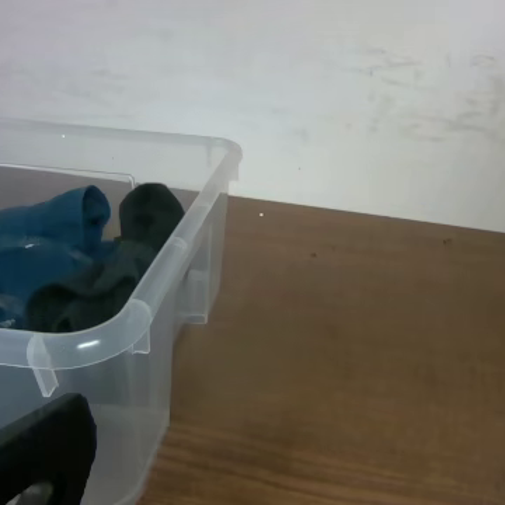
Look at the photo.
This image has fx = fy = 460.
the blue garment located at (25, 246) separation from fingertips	32 cm
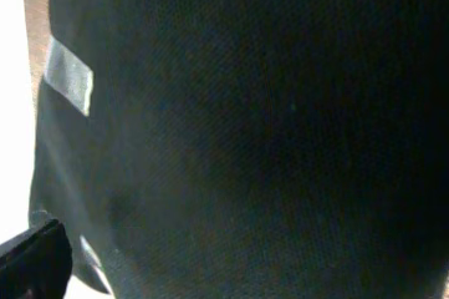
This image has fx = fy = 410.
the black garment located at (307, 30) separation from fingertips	5 cm
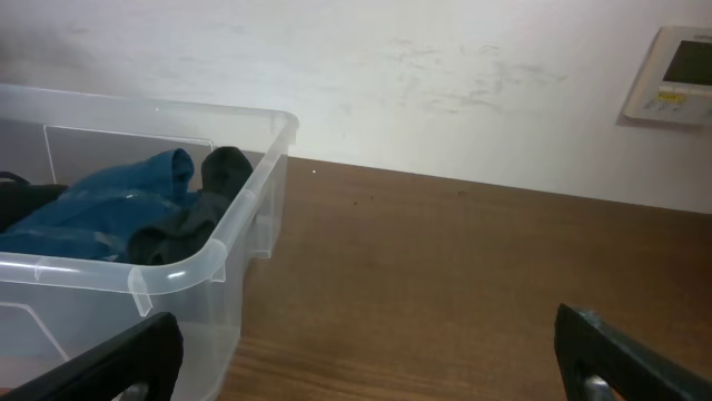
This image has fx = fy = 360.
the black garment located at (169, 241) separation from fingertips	19 cm
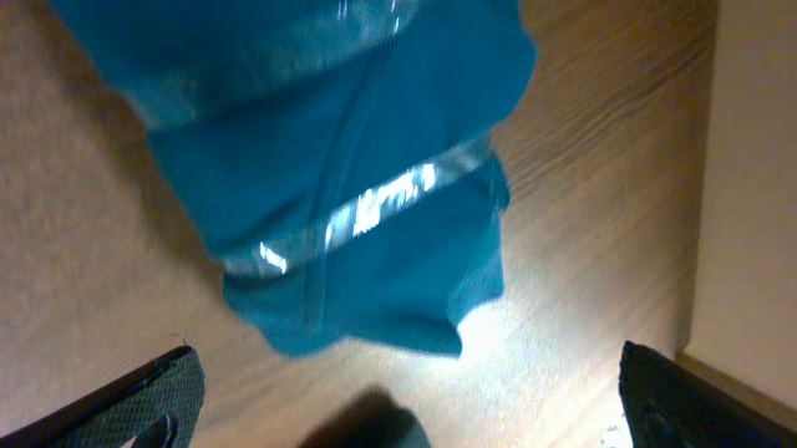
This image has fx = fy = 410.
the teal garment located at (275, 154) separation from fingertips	7 cm
